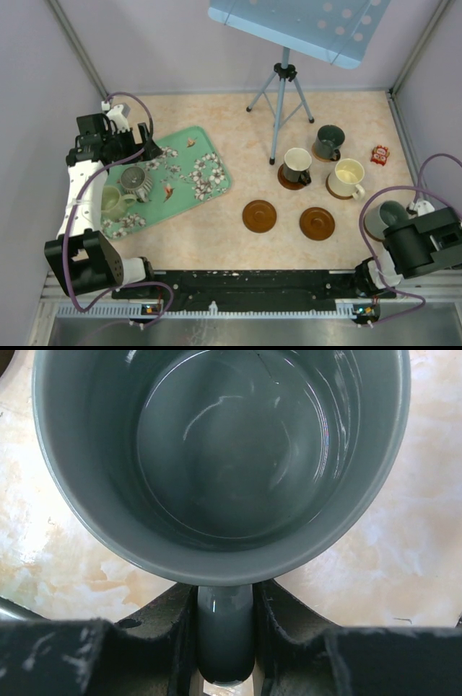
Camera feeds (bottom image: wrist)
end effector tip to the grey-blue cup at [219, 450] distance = 2.4 inches
